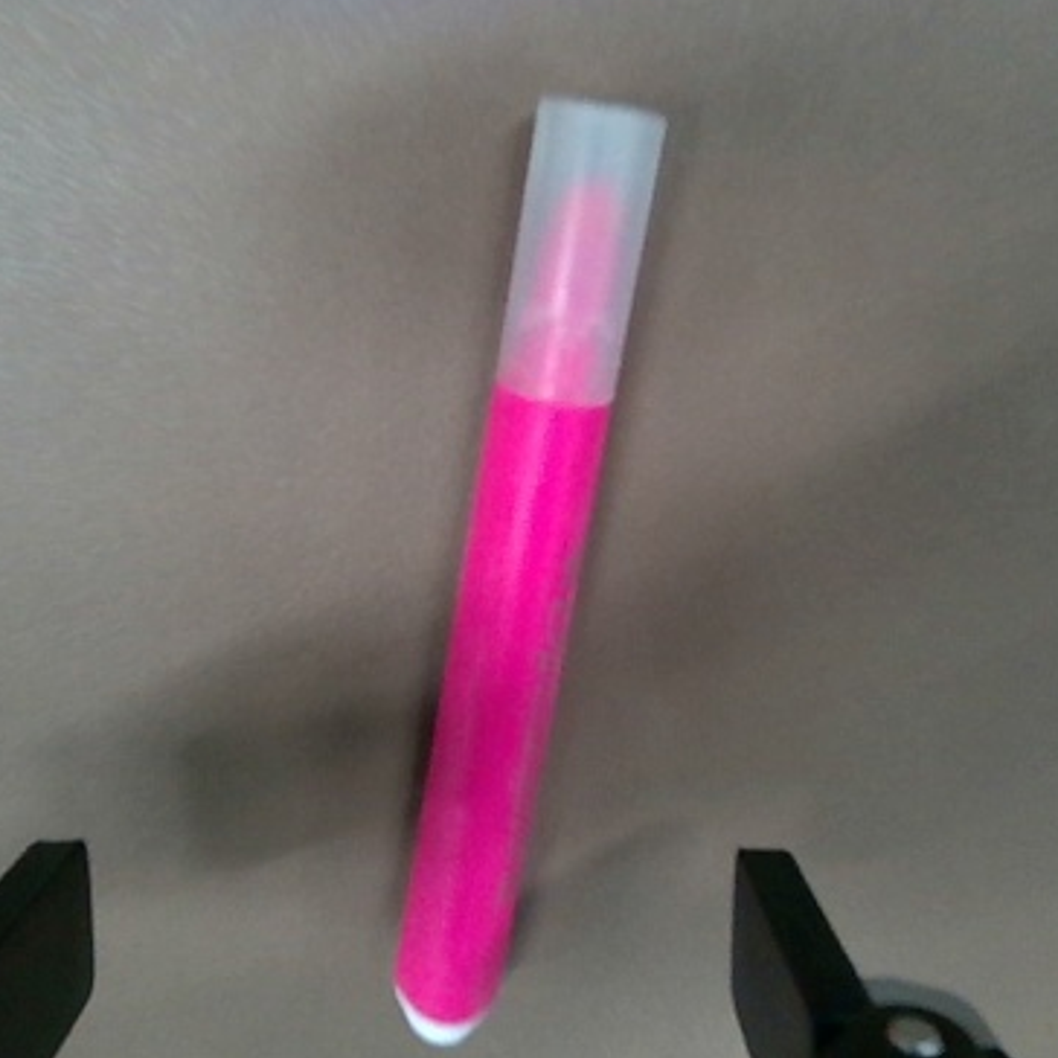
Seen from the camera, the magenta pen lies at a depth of 143 millimetres.
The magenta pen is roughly 15 millimetres across.
